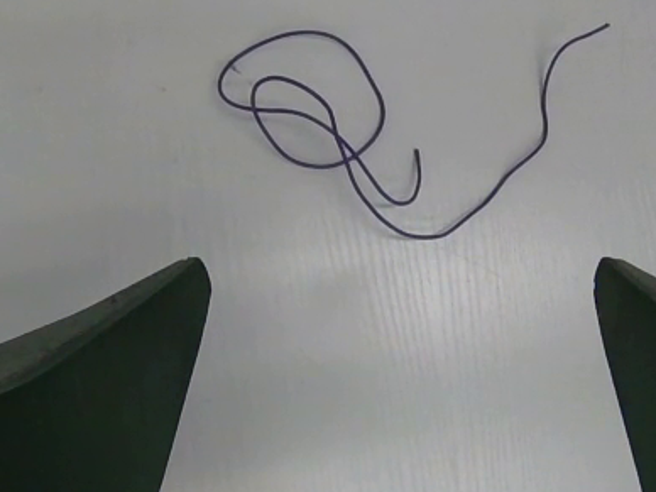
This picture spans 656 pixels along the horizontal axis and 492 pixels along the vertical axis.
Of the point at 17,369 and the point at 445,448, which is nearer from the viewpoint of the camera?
the point at 17,369

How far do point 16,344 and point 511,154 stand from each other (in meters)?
0.265

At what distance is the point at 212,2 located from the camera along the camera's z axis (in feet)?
1.021

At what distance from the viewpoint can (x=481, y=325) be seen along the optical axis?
0.316 meters

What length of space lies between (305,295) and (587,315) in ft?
0.461

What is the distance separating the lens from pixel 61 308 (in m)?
0.298

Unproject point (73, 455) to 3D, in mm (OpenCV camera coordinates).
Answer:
(-35, 29, 99)

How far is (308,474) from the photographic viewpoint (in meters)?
0.305

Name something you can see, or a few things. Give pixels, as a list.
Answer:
- thin purple cable (447,234)

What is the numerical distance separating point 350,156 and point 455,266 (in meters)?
0.073

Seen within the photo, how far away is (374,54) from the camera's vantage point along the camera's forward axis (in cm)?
31.8

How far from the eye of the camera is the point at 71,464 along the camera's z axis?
9.9 cm

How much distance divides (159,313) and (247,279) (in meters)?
0.179

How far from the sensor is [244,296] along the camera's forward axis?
1.002ft

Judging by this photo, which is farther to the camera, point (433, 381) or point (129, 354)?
point (433, 381)

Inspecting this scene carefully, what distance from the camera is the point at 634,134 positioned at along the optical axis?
1.084ft

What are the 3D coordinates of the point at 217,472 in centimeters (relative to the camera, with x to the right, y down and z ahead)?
(-4.7, 9.7, 30.1)
